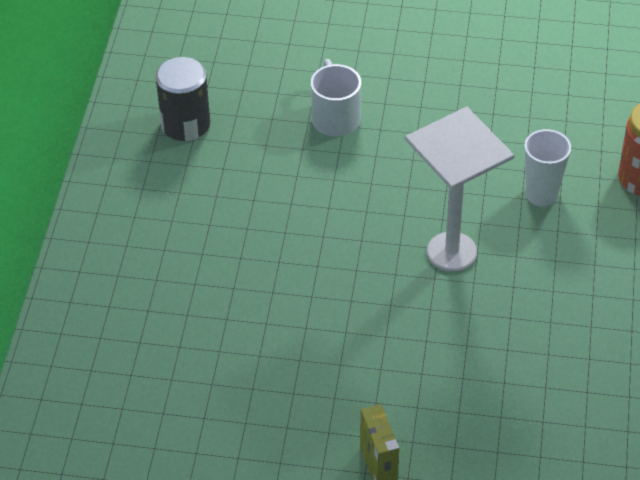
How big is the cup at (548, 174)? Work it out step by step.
Real span ≈ 11.0 cm
Endpoints: (548, 130), (548, 205)
Apparent span = 205 - 130 = 75 px
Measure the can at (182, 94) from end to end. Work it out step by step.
Real span ≈ 12.5 cm
Endpoints: (178, 57), (188, 140)
Apparent span = √((188 - 178)² + (140 - 57)²) = 84 px
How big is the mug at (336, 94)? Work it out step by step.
Real span ≈ 10.4 cm
Endpoints: (336, 65), (336, 135)
Apparent span = 135 - 65 = 70 px
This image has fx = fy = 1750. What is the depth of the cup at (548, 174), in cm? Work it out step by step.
Depth = focal length × real span / apparent span = 1750 × 11.0 / 75 = 256.7 cm
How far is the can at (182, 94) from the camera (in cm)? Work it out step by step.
Depth = focal length × real span / apparent span = 1750 × 12.5 / 84 = 260.4 cm
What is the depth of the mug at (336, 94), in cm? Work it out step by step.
Depth = focal length × real span / apparent span = 1750 × 10.4 / 70 = 260.0 cm
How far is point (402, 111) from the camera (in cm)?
264.5
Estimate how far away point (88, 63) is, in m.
3.783
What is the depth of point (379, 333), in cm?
237.5
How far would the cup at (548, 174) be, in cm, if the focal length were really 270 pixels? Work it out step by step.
Depth = focal length × real span / apparent span = 270 × 11.0 / 75 = 39.6 cm
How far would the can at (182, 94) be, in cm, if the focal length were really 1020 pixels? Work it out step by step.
Depth = focal length × real span / apparent span = 1020 × 12.5 / 84 = 151.8 cm
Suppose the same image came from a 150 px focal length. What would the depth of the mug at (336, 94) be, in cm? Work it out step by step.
Depth = focal length × real span / apparent span = 150 × 10.4 / 70 = 22.3 cm
